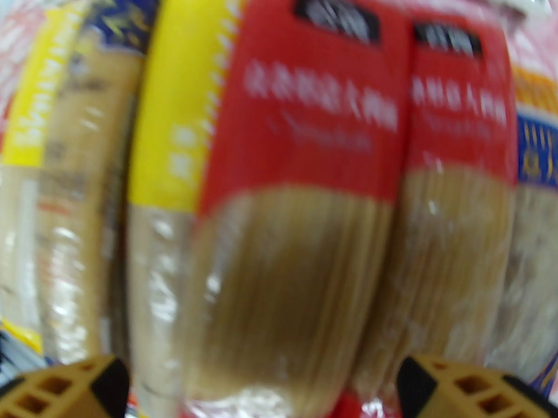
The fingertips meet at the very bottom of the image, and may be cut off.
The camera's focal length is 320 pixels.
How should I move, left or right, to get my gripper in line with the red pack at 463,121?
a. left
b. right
b
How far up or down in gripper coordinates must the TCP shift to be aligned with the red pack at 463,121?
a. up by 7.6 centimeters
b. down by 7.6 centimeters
a
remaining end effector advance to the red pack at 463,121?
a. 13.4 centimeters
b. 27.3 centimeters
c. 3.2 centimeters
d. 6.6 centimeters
d
